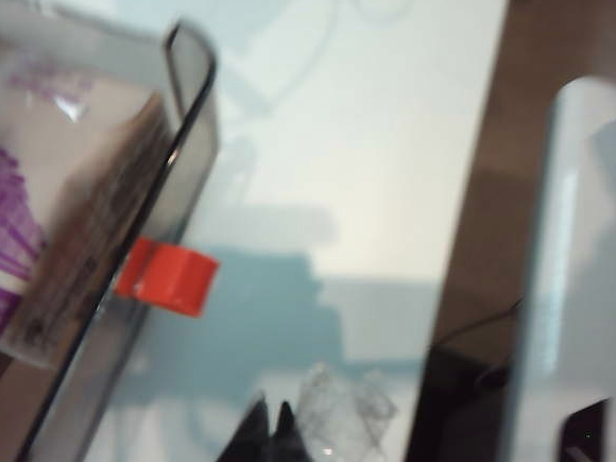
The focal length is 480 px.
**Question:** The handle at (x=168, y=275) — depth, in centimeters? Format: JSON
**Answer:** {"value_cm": 12.5}

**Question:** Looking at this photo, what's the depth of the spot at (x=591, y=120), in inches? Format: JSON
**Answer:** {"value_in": 14.8}

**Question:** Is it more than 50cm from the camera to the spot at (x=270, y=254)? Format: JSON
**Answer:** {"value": false}

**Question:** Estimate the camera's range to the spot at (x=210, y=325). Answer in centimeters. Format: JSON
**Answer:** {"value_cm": 28.3}

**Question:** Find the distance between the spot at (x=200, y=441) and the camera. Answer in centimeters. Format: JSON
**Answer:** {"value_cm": 25.7}

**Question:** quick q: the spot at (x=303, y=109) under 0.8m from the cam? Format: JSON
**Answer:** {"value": true}

